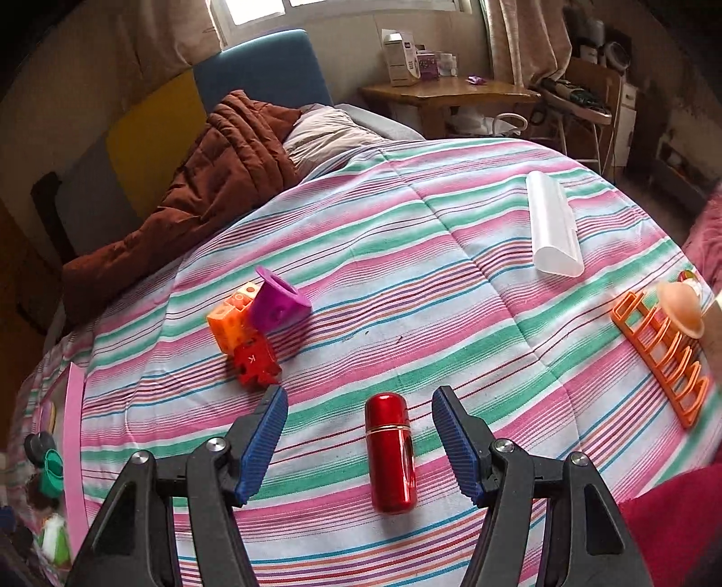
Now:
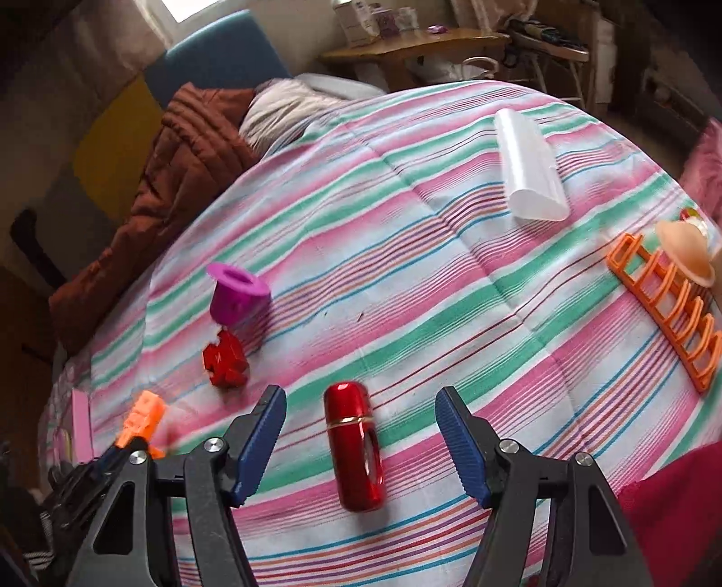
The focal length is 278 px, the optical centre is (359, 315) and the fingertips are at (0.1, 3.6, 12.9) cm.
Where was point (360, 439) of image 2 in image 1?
[398, 446]
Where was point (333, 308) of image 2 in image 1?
[373, 329]
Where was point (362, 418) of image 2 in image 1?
[402, 427]
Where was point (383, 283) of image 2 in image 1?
[421, 313]
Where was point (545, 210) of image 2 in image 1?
[563, 266]
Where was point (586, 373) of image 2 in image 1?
[590, 403]
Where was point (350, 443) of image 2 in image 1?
[389, 449]
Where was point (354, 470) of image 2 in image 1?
[391, 474]
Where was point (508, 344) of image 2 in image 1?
[527, 375]
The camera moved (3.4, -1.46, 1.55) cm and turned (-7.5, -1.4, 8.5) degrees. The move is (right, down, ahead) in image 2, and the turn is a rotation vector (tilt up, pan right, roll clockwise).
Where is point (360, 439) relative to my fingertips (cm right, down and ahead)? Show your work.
In image 1: (398, 446)
Lens distortion: too large to triangulate
Estimated depth ≈ 13.0 cm
Right of the camera ≈ 0.1 cm
Down from the camera ≈ 6.2 cm
Offset = (right, down, depth) - fingertips = (0.1, 6.2, 13.0) - (0.1, 3.6, 12.9) = (0.0, 2.6, 0.1) cm
If I closed now, would that point be between the fingertips? no
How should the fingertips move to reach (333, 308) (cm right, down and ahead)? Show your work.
In image 1: (373, 329)
Lens distortion: small
With the camera's turn undone = (373, 329) rotated by (7.5, 1.4, -8.5) degrees = (379, 290)
Shift in x = 379 - 333 = 46 px
Pixels from centre = 379 - 359 = 20 px
Depth = (focal length * move right - pixels from centre * move ahead) / shift = (278 * 3.4 - 20 * 1.55) / 46 = (945.2 - 31) / 46 = 914.2 / 46 = 19.9 cm
Right of the camera = (x - centre x) * depth / focal length = (333 - 359) * 19.9 / 278 = -1.9 cm
Down from the camera = (y - centre y) * depth / focal length = (308 - 315) * 19.9 / 278 = -0.5 cm
Offset = (right, down, depth) - fingertips = (-1.9, -0.5, 19.9) - (0.1, 3.6, 12.9) = (-2.0, -4.1, 7.0) cm
If I closed now, would that point be between the fingertips? no
